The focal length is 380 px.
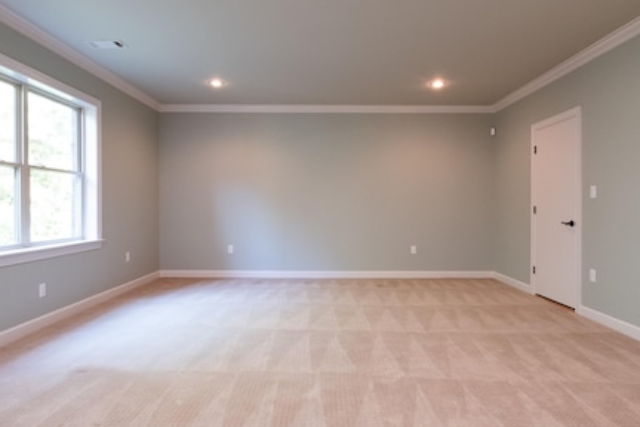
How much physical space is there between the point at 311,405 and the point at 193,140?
4.68 metres

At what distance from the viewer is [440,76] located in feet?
14.1

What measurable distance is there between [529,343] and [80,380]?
127 inches

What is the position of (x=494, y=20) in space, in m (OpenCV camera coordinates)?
(1.39, -1.54, 2.98)

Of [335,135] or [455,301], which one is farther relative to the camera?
[335,135]

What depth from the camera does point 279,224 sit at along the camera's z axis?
19.0 feet

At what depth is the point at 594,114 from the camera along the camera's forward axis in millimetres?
3532

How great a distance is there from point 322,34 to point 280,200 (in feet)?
9.46

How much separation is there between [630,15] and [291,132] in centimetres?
408

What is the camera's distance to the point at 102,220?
447 centimetres

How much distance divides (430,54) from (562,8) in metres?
1.15

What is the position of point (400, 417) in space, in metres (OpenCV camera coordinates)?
(0.43, 1.06, 1.96)

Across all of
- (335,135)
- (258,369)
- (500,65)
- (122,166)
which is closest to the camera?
(258,369)

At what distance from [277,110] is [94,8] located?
117 inches

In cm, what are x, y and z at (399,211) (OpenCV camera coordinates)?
(122, -3, 574)

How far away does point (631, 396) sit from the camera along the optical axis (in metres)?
2.12

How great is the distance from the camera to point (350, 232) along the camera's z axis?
576 cm

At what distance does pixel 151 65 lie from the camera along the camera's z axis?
13.7 feet

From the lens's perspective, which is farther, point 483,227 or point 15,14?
point 483,227

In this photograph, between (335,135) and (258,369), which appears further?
(335,135)

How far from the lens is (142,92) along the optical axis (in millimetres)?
5228

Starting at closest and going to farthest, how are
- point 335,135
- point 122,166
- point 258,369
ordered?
point 258,369, point 122,166, point 335,135

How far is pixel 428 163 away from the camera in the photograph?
5.71 m
